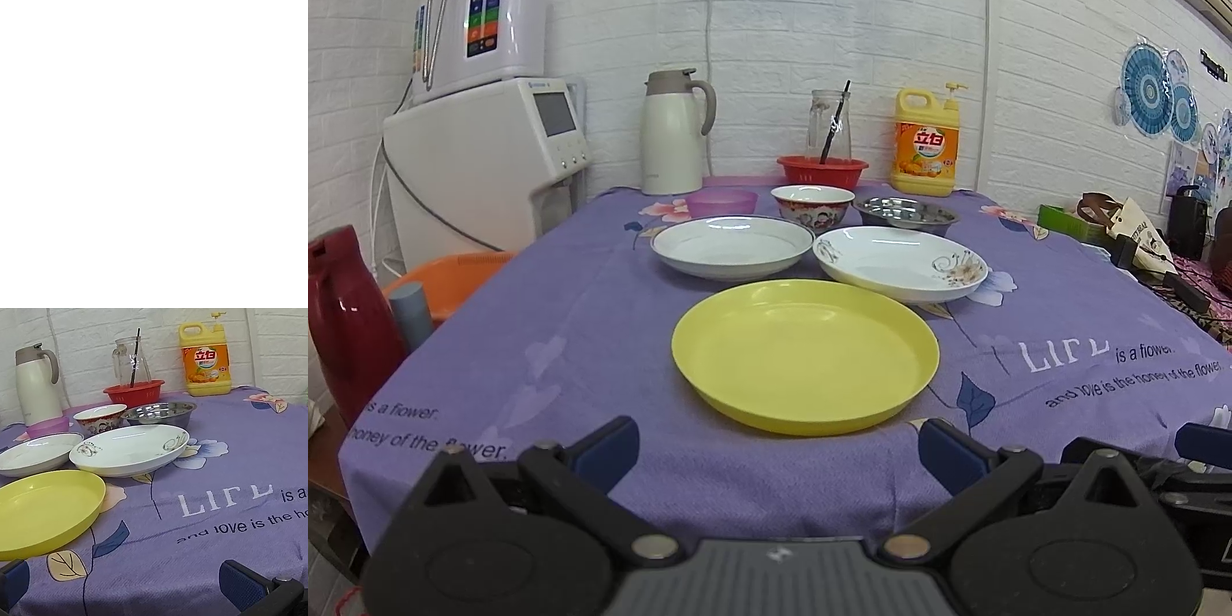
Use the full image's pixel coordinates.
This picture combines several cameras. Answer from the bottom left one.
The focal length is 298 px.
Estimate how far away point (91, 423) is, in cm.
55.8
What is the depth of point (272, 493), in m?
0.29
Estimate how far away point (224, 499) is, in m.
0.30
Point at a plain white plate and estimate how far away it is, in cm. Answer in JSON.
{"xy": [37, 453], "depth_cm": 55.0}
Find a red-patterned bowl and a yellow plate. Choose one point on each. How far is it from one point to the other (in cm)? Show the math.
Red-patterned bowl: pixel (101, 419), depth ≈ 55.1 cm
Yellow plate: pixel (33, 514), depth ≈ 34.2 cm
Offset across the image ≈ 17.4 cm
Depth offset = 55.1 - 34.2 = 20.9 cm
Total distance = √(offset across the image² + depth offset²) = √(17.4² + 20.9²) = 27.2 cm
